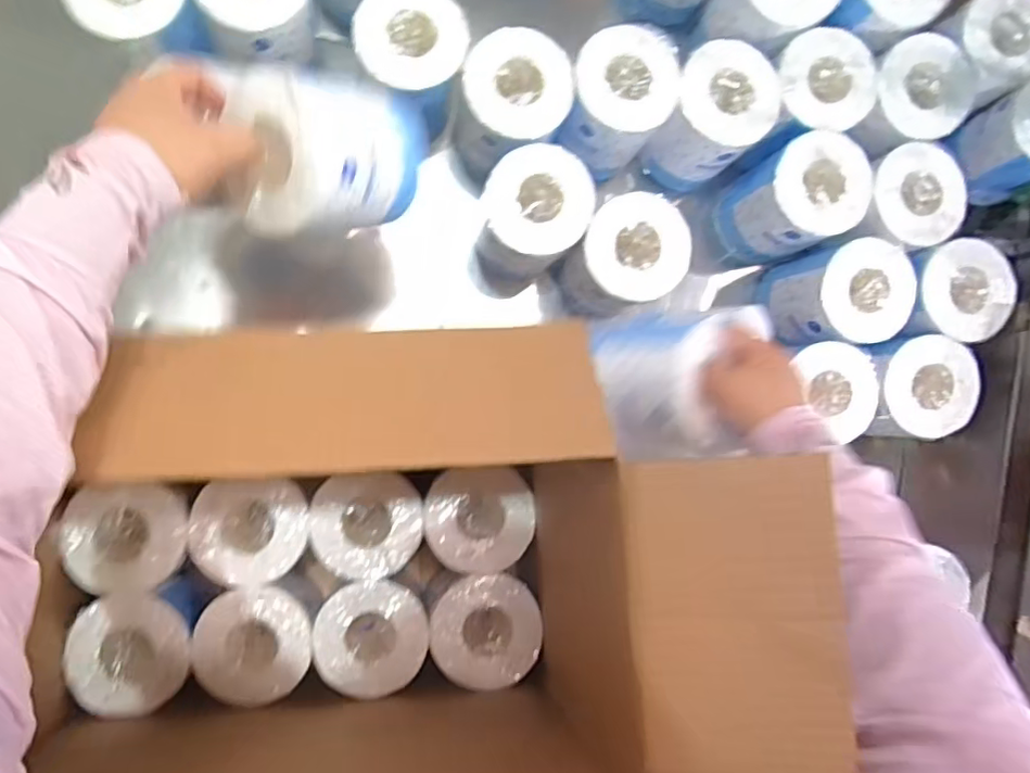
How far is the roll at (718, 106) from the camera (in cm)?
61.5
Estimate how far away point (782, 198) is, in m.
0.589
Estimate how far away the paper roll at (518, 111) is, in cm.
60.0
